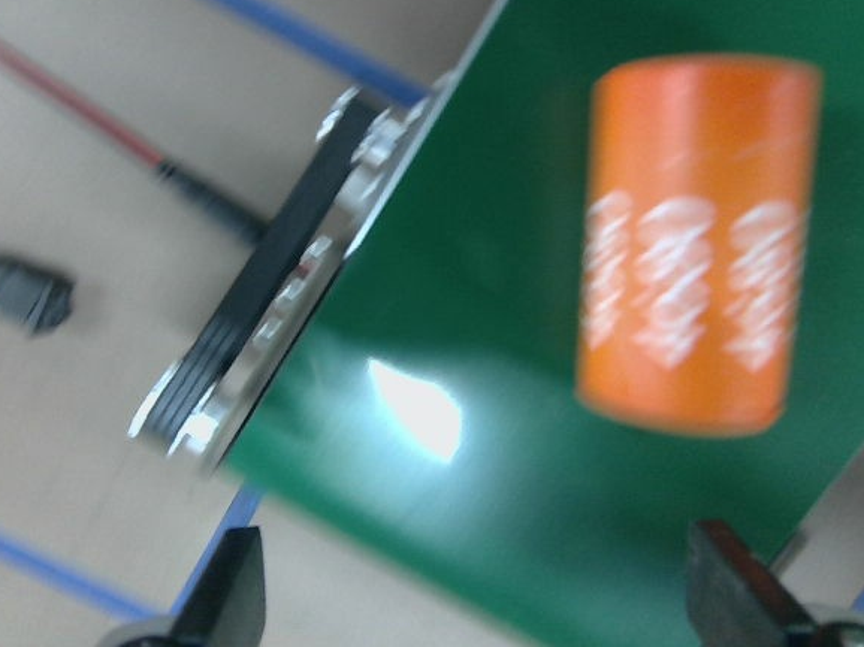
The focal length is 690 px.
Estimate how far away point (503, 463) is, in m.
0.20
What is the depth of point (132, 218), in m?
0.26
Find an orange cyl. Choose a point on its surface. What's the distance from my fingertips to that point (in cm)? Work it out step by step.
Where the fingertips would meet: at (468, 539), depth ≈ 16.0 cm
Orange cyl: at (704, 138), depth ≈ 14.7 cm
Ahead = object depth − fingertip depth = 14.7 − 16.0 = -1.3 cm
Right of the fingertips ≈ 4.9 cm
Down from the fingertips ≈ -9.0 cm
Straight-line distance = √(ahead² + right² + down²) = √((-1.3)² + 4.9² + (-9.0)²) = 10.3 cm
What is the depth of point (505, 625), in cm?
20.7
